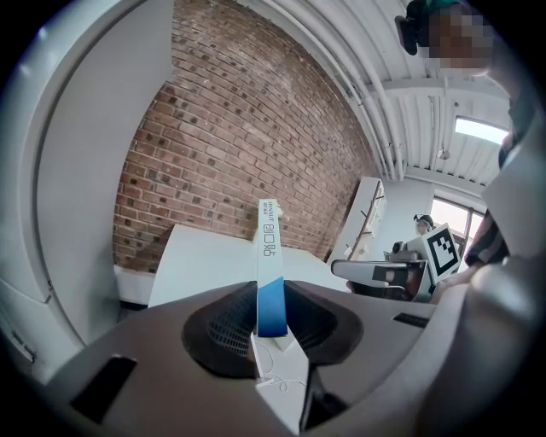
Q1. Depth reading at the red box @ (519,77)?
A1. Red box not found

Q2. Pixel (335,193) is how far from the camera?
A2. 138.0 centimetres

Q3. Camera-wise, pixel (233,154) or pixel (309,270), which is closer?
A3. Pixel (233,154)

